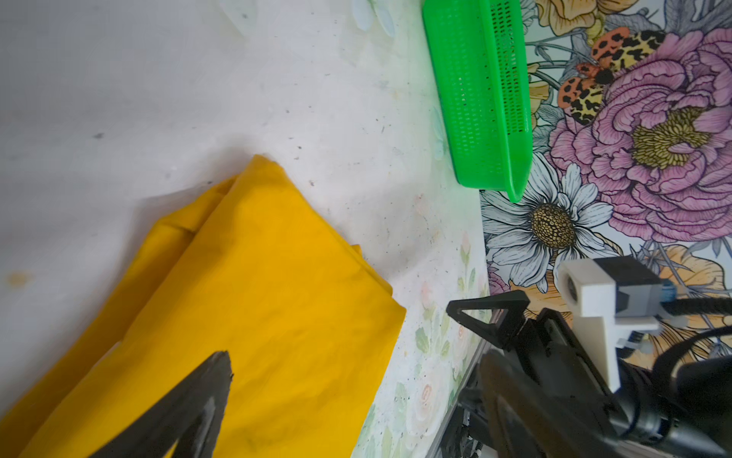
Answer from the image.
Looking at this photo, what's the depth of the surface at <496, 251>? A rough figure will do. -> Close to 0.68 metres.
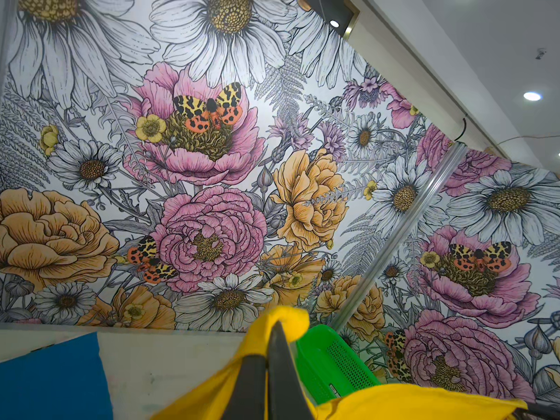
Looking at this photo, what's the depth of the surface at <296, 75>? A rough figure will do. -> Close to 0.58 metres.
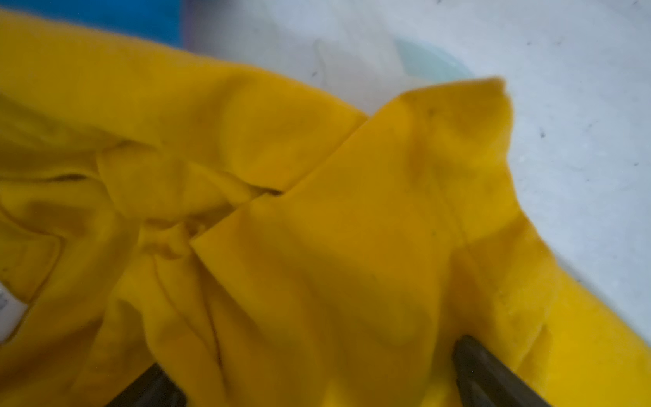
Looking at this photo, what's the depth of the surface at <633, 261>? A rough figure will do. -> Close to 0.12 metres.
